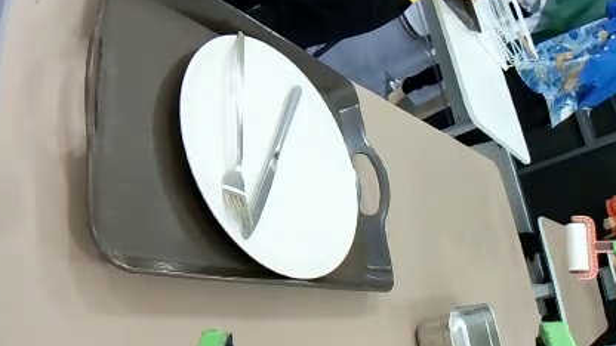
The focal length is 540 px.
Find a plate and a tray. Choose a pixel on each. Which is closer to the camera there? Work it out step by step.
Plate: pixel (301, 238), depth ≈ 51.8 cm
Tray: pixel (153, 226), depth ≈ 38.5 cm
Depths: 38.5 < 51.8
Answer: tray
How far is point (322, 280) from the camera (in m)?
0.54
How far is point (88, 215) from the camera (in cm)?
34.0
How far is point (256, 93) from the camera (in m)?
0.53
